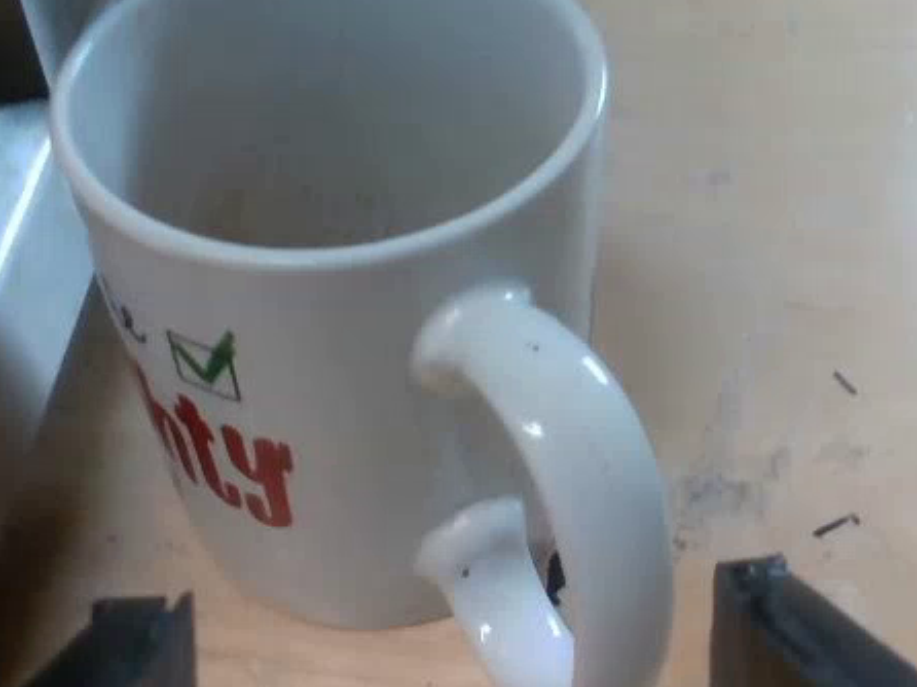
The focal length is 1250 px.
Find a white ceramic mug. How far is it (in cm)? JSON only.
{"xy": [327, 138], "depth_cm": 23.6}
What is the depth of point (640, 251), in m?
0.297
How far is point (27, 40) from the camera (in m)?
0.248
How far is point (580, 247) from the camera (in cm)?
19.1
